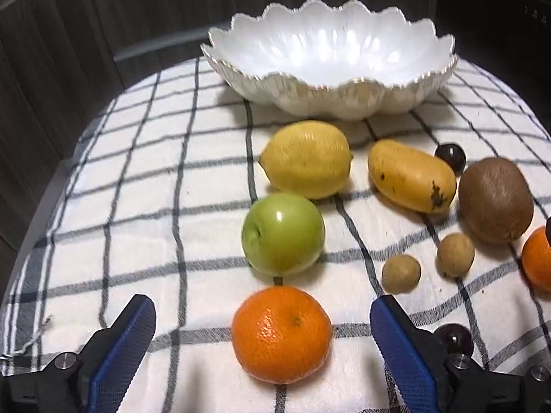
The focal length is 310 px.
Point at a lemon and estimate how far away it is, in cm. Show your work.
Position in the image: (306, 160)
Opposite edges: (267, 146), (349, 169)
Apparent size = sqrt((349 - 267)**2 + (169 - 146)**2) = 85 px
Real size ~ 5.7 cm
Distance = focal length * real size / apparent size = 310 * 5.7 / 85 = 20.8 cm
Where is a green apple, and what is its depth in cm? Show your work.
Position in the image: (284, 228)
Opposite edges: (283, 192), (283, 276)
Apparent size = 276 - 192 = 84 px
Real size ~ 4.5 cm
Distance = focal length * real size / apparent size = 310 * 4.5 / 84 = 16.6 cm
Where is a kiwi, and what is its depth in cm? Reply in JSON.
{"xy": [497, 207], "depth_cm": 15.4}
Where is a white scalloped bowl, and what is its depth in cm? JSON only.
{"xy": [351, 61], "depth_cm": 36.7}
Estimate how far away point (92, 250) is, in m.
0.214
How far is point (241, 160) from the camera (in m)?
0.263
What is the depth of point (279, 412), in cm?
13.1
